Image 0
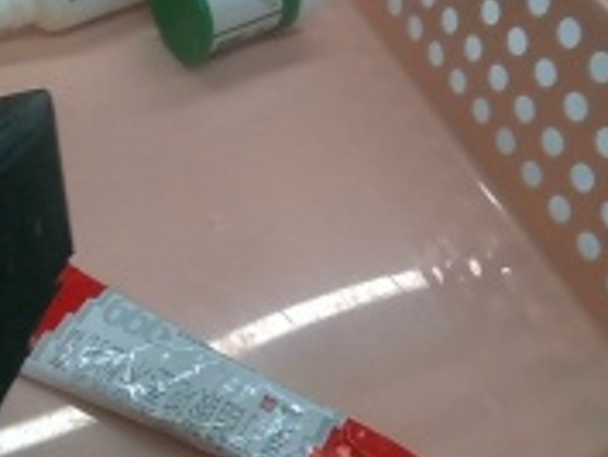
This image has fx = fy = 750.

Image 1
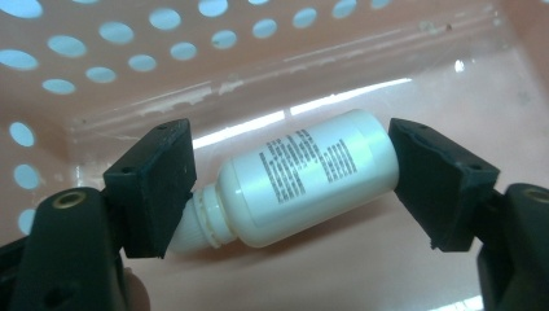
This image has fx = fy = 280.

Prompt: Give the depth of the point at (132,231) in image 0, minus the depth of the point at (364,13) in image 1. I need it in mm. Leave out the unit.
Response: 123

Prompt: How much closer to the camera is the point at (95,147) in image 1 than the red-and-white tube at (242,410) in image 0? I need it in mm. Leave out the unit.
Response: 77

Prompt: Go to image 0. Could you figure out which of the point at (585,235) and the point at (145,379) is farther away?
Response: point at (585,235)

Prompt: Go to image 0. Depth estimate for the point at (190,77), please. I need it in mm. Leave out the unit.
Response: 271

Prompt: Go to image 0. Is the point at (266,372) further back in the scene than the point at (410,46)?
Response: No

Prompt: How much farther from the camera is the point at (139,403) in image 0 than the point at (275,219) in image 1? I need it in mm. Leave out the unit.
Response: 107

